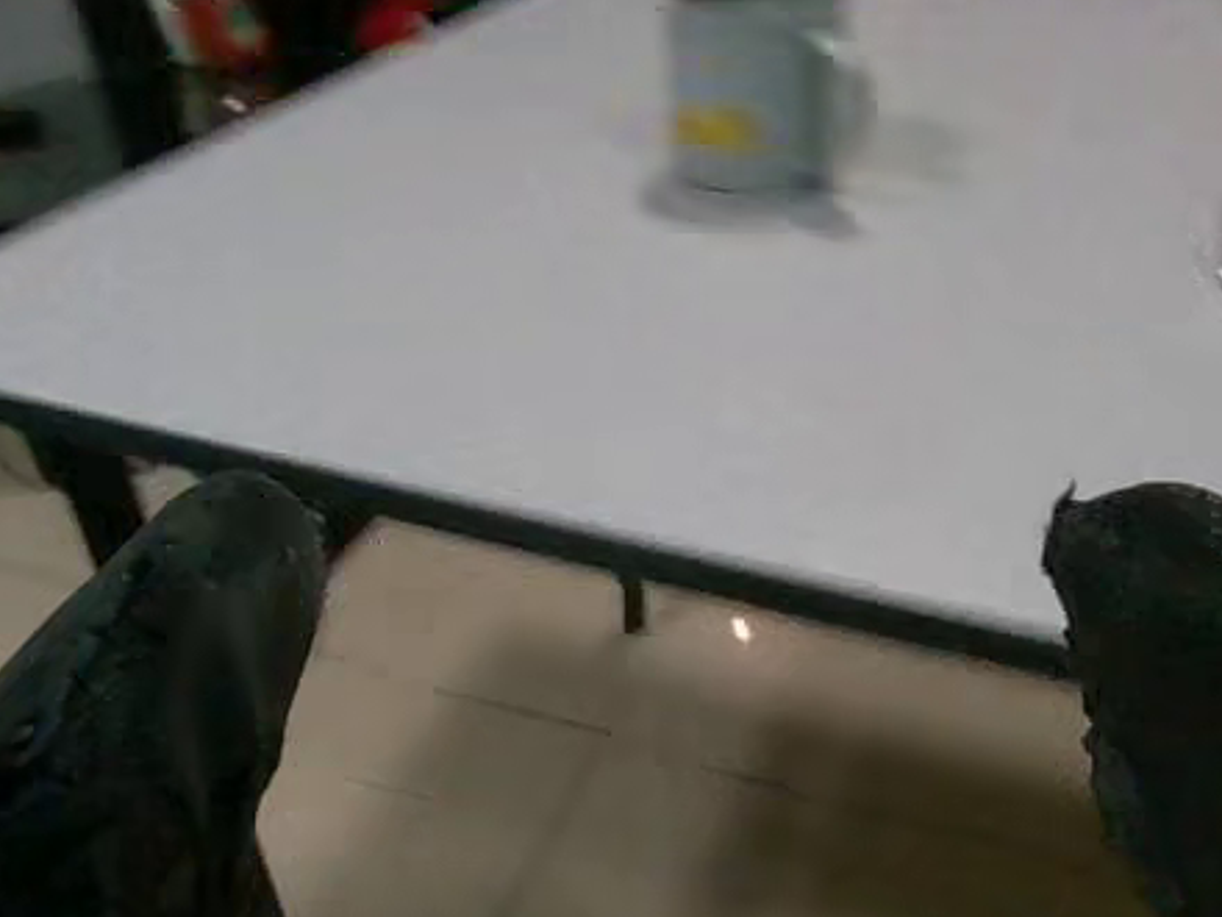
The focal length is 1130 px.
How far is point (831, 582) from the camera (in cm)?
25.9
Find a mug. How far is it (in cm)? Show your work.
Pixel: (773, 101)
Endpoints: (673, 81), (867, 81)
Size in pixels = 867 − 673 = 194 px
True size ≈ 7.4 cm
Distance from the camera = focal length × true size / size in pixels = 1130 × 7.4 / 194 = 43.1 cm
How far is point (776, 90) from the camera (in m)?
0.430
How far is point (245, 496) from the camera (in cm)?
9.5
